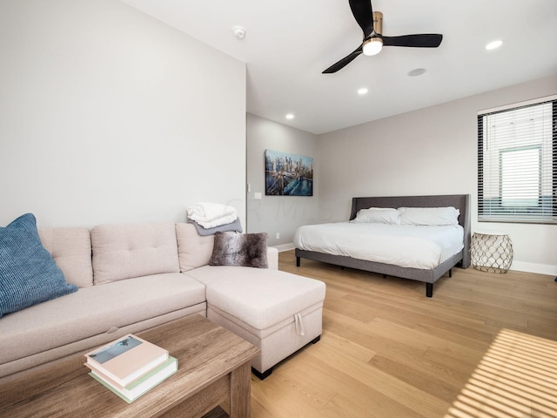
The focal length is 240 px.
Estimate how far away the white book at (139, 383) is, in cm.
79.1
